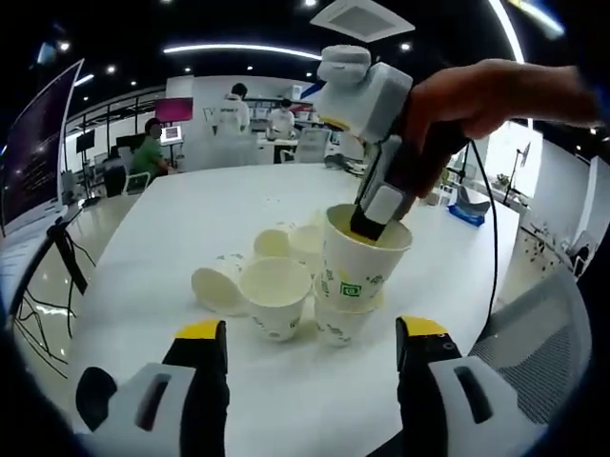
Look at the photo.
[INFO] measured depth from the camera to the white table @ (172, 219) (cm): 45.2
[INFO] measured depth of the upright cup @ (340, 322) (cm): 18.0
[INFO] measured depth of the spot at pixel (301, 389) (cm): 15.8
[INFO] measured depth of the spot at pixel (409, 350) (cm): 7.1
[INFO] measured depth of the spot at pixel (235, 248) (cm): 37.2
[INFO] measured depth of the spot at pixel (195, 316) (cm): 22.1
